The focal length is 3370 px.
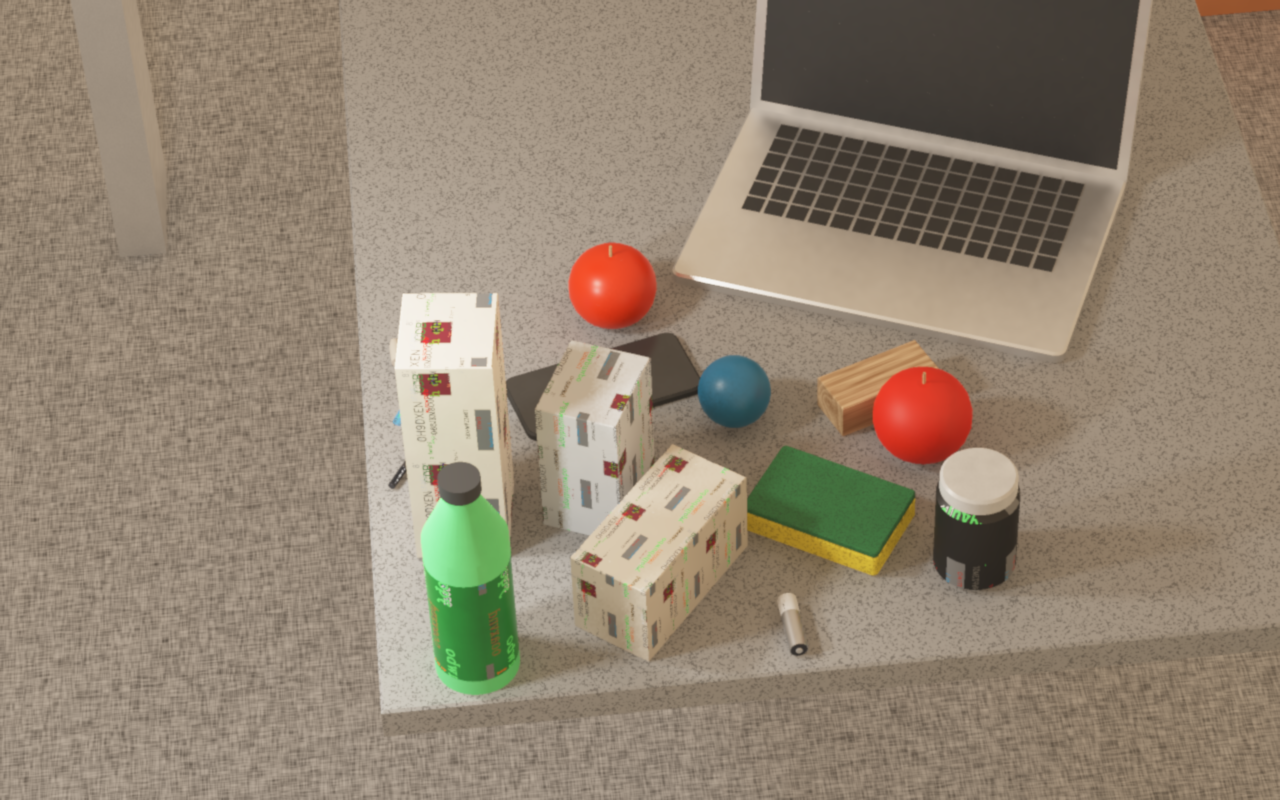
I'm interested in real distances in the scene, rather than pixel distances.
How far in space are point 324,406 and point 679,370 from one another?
125.3 centimetres

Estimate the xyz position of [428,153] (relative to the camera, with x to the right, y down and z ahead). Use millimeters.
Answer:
(-180, -210, 2864)

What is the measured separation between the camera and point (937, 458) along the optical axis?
2560 mm

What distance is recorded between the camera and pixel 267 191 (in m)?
4.112

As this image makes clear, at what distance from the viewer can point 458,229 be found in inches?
110.03

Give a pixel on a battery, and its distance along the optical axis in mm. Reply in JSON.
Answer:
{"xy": [792, 624], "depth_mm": 2460}

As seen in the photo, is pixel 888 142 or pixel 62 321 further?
pixel 62 321

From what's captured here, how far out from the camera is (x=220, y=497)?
3752 millimetres

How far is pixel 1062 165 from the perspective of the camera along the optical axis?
2.805m

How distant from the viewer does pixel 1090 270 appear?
2.718m

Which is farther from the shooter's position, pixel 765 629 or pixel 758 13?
pixel 758 13

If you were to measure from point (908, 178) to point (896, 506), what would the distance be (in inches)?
15.24

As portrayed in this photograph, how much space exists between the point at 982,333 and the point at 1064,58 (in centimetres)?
25.2

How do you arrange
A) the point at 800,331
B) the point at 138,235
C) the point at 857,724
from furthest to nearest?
1. the point at 138,235
2. the point at 857,724
3. the point at 800,331

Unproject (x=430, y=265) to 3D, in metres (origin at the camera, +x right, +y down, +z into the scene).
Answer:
(-0.172, -0.110, 2.765)

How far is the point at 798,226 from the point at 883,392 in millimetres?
250

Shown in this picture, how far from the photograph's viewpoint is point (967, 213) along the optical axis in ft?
9.087

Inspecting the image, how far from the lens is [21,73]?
168.74 inches
